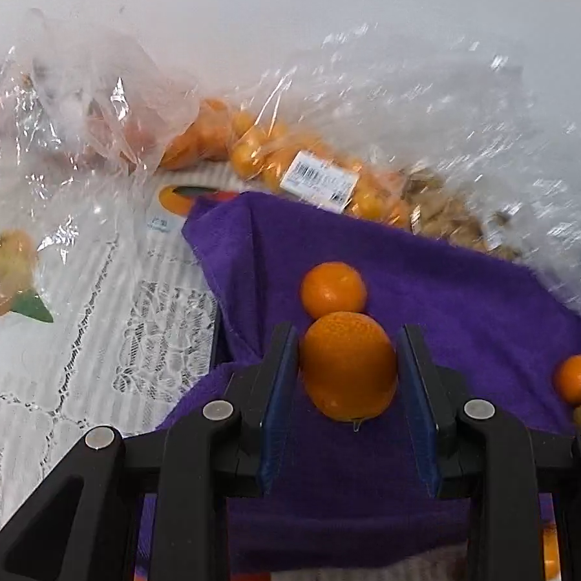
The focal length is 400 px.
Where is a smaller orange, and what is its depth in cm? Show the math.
Location: (333, 287)
Endpoints: (300, 293), (364, 284)
Apparent size = √((364 - 300)² + (293 - 284)²) = 65 px
Real size ≈ 3.9 cm
Distance = focal length · real size / apparent size = 400 · 3.9 / 65 = 24.0 cm
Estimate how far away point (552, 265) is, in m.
0.349
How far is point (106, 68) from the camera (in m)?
0.181
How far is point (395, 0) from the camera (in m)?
0.354
